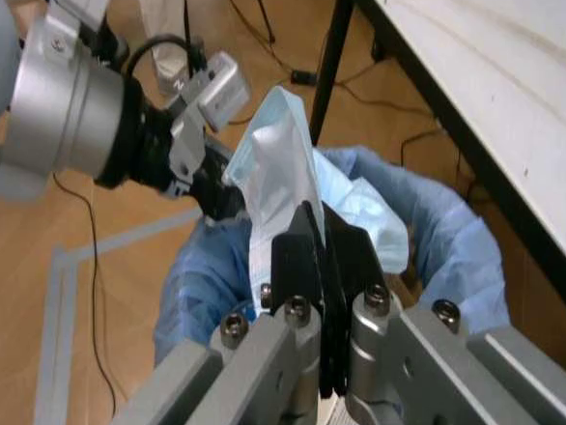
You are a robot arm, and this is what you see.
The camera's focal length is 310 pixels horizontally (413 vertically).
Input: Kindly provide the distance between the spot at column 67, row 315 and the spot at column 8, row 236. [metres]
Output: Estimated: 0.415 m.
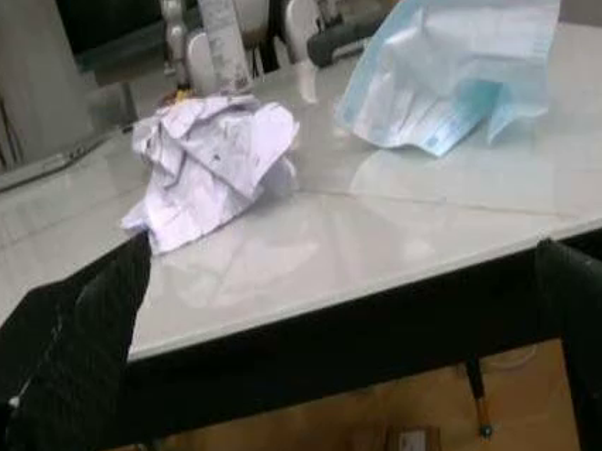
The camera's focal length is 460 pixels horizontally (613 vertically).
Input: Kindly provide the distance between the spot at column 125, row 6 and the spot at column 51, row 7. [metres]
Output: Estimated: 0.457 m.
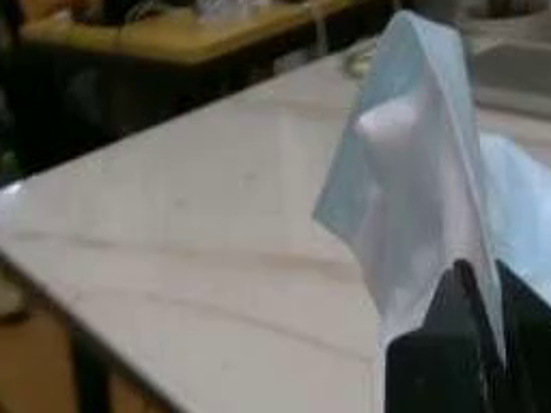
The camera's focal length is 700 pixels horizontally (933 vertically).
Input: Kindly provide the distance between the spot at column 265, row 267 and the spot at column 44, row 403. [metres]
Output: Estimated: 1.645 m.
